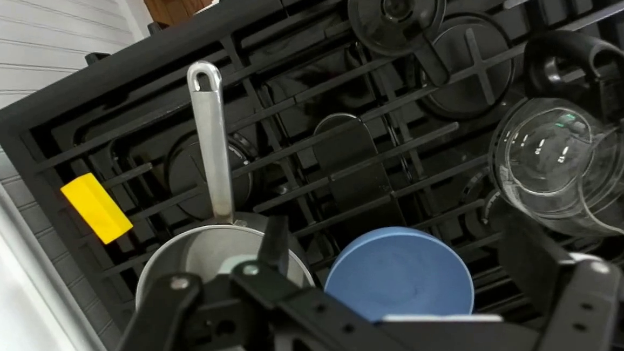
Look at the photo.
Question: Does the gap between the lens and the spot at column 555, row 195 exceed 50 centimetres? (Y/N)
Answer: N

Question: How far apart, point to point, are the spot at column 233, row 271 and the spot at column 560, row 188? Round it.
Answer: The estimated distance from the spot at column 560, row 188 to the spot at column 233, row 271 is 38 centimetres.

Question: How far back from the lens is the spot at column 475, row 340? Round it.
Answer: The depth of the spot at column 475, row 340 is 9 centimetres.

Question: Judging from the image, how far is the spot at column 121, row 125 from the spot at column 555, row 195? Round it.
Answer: The spot at column 555, row 195 lies at a distance from the spot at column 121, row 125 of about 49 centimetres.

